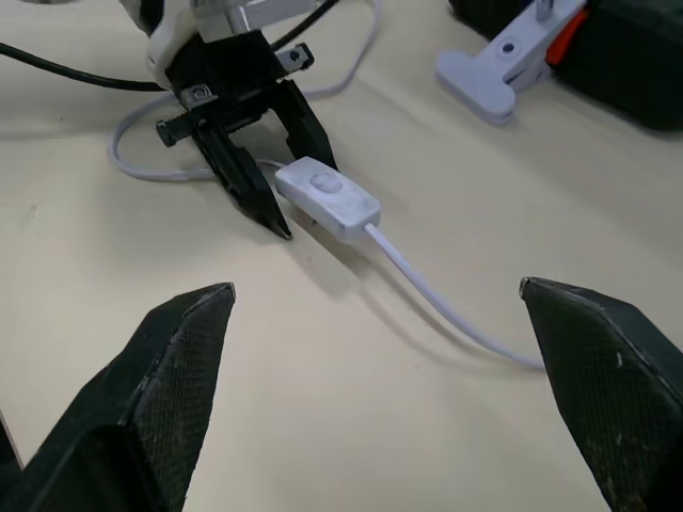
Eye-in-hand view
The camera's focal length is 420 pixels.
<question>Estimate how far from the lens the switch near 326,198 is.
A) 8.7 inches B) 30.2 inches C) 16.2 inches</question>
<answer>A</answer>
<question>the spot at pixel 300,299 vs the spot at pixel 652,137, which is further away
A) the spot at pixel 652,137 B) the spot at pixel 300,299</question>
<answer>A</answer>
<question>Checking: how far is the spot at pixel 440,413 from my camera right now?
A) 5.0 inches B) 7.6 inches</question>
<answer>B</answer>
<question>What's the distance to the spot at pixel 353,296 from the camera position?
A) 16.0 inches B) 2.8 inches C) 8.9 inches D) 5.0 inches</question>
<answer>C</answer>
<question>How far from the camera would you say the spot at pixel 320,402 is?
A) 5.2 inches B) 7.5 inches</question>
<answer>B</answer>
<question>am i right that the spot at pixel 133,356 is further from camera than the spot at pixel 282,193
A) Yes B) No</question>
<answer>B</answer>
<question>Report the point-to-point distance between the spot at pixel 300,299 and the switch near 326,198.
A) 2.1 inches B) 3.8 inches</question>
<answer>A</answer>
